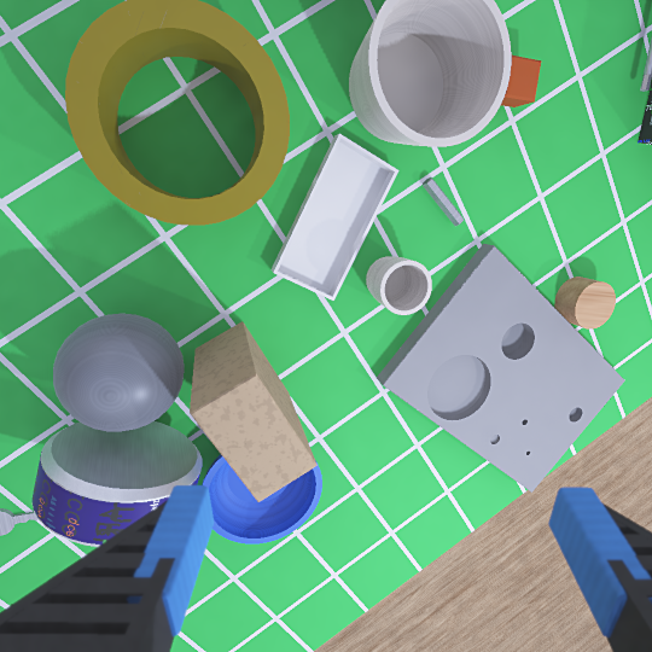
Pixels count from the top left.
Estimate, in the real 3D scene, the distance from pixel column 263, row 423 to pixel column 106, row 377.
about 8 centimetres
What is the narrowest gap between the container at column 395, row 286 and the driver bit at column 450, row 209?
about 4 centimetres
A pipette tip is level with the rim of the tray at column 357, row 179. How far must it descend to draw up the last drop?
about 1 centimetre
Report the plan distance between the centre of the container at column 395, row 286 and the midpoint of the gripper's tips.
about 8 centimetres
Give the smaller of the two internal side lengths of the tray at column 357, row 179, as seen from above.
about 4 centimetres
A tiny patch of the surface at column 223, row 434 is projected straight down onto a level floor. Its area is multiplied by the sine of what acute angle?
about 90 degrees
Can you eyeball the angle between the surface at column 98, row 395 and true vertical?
about 81 degrees
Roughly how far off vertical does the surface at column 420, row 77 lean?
about 90 degrees
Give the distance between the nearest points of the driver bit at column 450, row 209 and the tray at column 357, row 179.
about 2 centimetres
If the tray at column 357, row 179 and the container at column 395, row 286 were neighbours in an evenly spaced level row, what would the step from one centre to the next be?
about 6 centimetres
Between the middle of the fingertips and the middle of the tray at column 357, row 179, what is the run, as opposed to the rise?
about 7 centimetres
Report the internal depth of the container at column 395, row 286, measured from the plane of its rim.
about 3 centimetres
